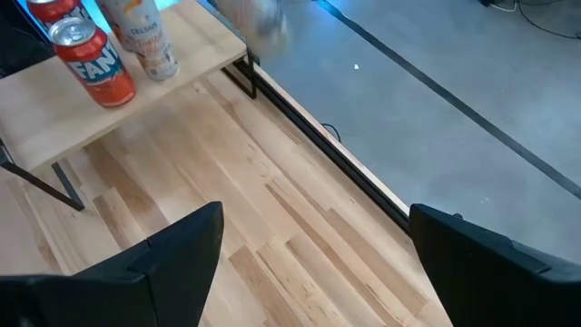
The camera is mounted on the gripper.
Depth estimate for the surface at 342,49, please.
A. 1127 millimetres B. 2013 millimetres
B. 2013 millimetres
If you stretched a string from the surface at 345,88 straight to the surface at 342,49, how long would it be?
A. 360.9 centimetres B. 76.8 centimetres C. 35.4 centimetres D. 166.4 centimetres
C. 35.4 centimetres
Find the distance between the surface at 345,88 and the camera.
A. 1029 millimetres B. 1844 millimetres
B. 1844 millimetres
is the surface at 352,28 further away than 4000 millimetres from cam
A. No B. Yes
A. No
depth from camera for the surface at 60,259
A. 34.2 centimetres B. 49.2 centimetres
B. 49.2 centimetres
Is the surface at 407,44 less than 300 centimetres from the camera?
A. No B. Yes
B. Yes
